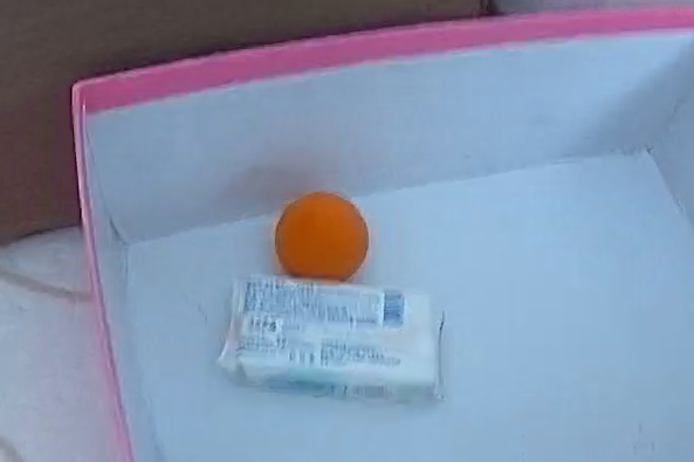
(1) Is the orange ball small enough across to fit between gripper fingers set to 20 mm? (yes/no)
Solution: no
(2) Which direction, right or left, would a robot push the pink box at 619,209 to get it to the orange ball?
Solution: left
